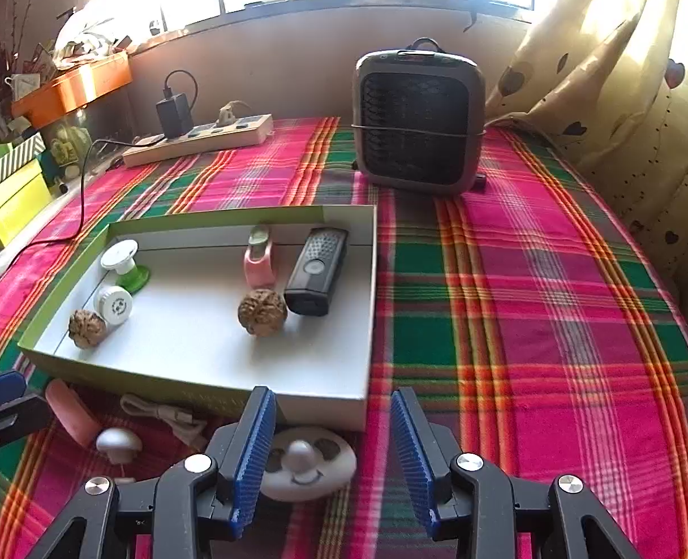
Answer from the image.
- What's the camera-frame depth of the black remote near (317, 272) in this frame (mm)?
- 207 mm
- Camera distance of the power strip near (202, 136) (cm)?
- 45.5 cm
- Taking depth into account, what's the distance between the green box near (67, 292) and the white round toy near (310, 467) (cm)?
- 23.5 cm
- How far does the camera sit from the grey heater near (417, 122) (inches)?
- 10.6 in
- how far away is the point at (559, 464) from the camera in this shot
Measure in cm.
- 13.1 cm
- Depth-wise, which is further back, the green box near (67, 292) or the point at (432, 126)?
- the point at (432, 126)
